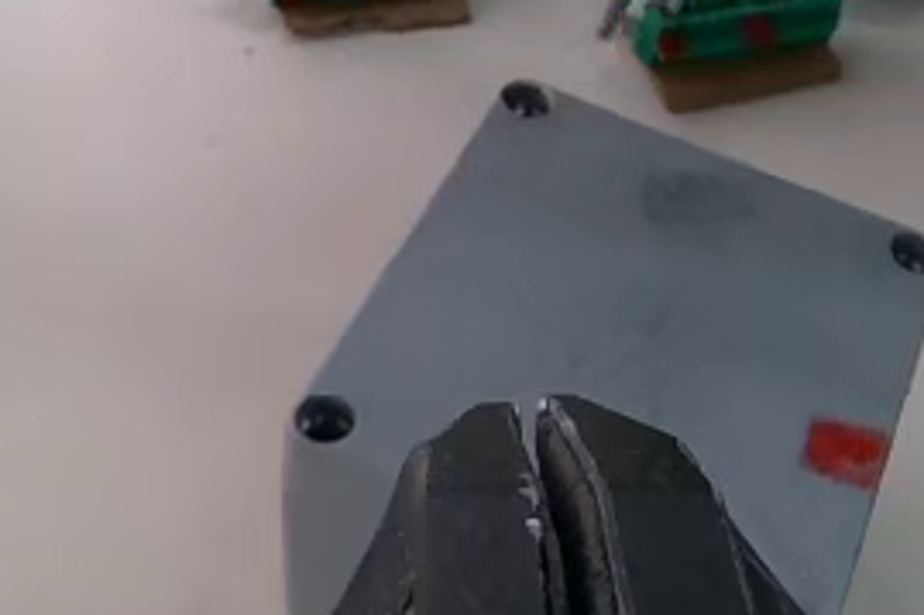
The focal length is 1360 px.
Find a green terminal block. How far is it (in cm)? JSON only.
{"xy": [747, 22], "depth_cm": 28.2}
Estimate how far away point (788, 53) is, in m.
0.294
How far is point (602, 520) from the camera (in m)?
0.075
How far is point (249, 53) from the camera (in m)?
0.283
